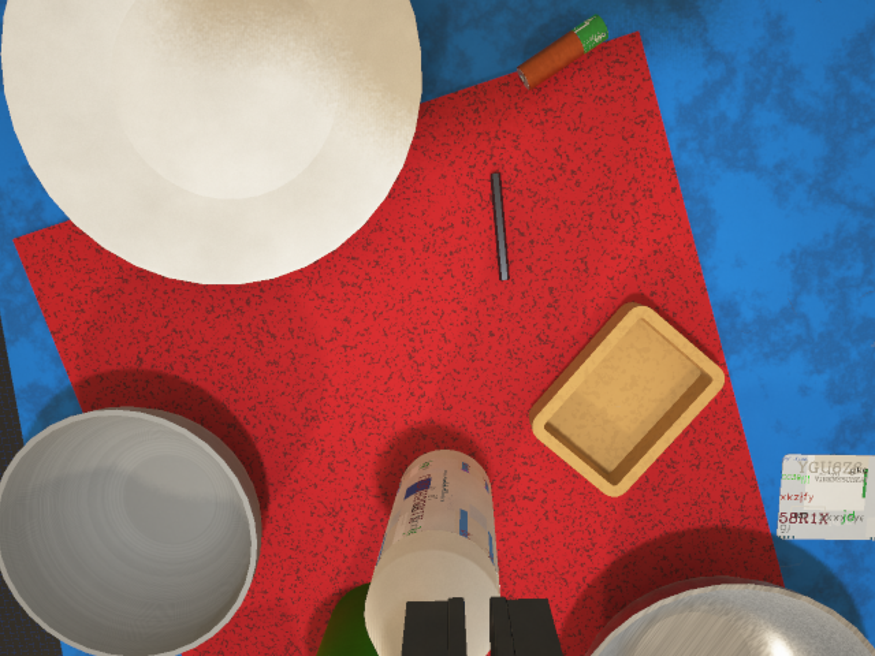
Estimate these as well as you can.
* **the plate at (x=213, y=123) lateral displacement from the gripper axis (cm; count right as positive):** -13
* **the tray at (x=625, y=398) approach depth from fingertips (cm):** 28
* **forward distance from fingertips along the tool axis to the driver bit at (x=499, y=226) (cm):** 29
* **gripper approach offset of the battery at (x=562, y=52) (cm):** 28
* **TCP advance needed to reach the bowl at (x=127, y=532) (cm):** 29
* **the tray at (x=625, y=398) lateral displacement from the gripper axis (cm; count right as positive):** 10
